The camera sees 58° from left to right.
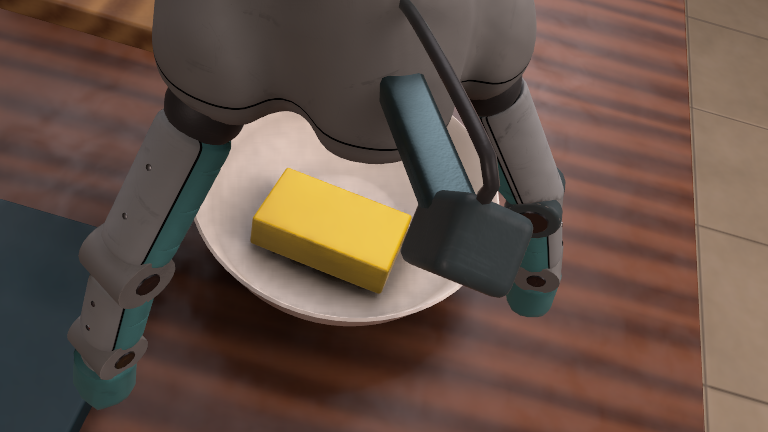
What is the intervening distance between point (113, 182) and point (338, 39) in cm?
31.5

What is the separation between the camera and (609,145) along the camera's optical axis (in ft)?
1.728

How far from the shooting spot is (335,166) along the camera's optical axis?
0.461m

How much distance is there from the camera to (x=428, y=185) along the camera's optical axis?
15.2 centimetres

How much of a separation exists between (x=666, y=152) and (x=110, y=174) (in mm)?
404

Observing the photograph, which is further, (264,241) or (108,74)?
(108,74)

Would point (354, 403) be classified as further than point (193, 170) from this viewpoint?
Yes

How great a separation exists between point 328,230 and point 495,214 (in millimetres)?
267

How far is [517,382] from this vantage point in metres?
0.402

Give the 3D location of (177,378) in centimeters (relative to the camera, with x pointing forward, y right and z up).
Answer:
(37.1, -11.1, -8.7)

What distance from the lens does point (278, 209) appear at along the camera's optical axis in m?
0.402

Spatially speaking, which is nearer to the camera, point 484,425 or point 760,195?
point 484,425

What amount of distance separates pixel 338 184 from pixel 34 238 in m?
0.183

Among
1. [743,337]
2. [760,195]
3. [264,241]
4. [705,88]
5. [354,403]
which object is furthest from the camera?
[705,88]

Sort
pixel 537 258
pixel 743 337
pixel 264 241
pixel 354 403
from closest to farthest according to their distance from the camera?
1. pixel 537 258
2. pixel 354 403
3. pixel 264 241
4. pixel 743 337

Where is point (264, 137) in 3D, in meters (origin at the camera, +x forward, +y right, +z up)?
(0.447, -0.077, 0.051)

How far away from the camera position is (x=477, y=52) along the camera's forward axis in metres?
0.195

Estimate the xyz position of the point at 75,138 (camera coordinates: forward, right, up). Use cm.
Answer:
(45.1, -20.1, 5.1)

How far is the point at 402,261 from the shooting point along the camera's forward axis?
0.426 metres

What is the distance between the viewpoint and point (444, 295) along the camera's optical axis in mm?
366

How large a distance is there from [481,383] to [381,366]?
59 millimetres

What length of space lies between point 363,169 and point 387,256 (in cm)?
8.8

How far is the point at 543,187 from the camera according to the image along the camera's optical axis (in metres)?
0.248
